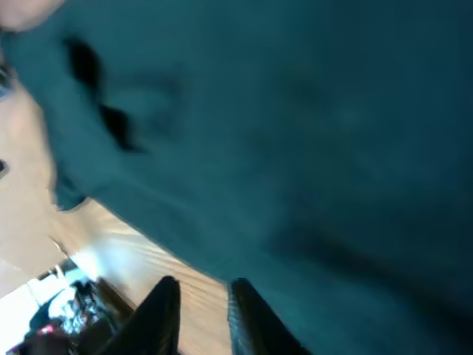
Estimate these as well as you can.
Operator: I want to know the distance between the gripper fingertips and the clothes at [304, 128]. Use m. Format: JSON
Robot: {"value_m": 0.063}
